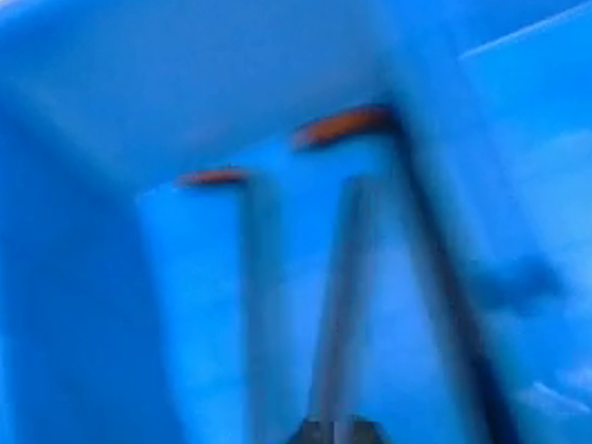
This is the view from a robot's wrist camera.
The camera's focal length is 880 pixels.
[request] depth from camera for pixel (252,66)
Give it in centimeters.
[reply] 35.5
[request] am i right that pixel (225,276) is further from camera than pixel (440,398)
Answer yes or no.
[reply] Yes.
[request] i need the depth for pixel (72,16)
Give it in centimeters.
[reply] 32.0
